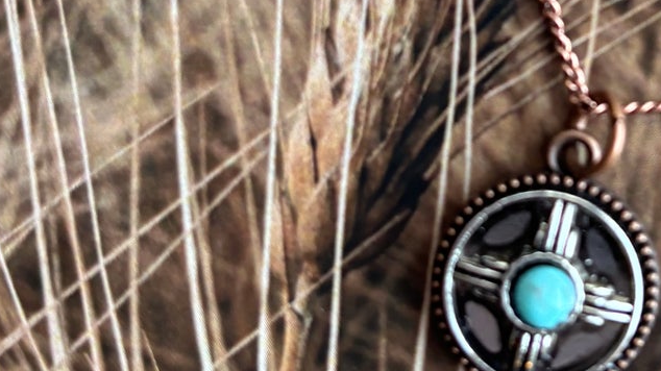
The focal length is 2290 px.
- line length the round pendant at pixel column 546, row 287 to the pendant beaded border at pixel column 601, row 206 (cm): 0.8
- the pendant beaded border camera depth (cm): 18.0
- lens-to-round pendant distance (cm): 17.6
